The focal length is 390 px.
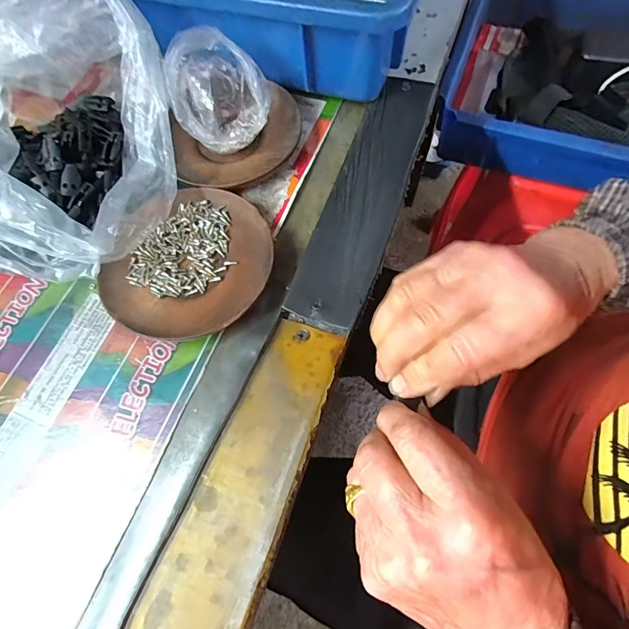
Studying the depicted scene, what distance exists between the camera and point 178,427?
0.235 m

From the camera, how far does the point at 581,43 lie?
52.3 centimetres

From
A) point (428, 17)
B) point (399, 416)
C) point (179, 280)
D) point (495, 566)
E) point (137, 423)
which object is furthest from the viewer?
point (428, 17)

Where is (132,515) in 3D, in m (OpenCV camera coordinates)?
(-0.102, 0.112, 0.219)

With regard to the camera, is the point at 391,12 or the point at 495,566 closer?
the point at 495,566

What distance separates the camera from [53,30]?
0.898ft

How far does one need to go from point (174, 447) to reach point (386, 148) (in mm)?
259

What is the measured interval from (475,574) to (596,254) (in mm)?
179

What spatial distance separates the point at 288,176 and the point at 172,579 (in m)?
0.271

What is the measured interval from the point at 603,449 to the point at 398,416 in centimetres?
13.6

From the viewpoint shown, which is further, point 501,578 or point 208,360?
point 208,360

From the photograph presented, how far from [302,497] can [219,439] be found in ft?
0.750

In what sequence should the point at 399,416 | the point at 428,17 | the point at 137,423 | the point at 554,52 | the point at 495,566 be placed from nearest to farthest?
the point at 495,566
the point at 399,416
the point at 137,423
the point at 428,17
the point at 554,52

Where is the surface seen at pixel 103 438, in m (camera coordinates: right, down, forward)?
(-0.127, 0.074, 0.236)

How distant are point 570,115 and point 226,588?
52.2cm

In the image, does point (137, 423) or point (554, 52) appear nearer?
point (137, 423)

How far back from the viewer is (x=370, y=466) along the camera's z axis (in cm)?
17.7

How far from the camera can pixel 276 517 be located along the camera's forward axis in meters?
0.214

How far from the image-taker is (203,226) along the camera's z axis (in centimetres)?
28.0

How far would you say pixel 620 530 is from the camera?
0.203 meters

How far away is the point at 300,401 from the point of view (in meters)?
0.239

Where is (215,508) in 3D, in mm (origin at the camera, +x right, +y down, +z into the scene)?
(-55, 108, 218)

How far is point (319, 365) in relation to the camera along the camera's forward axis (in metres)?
0.250
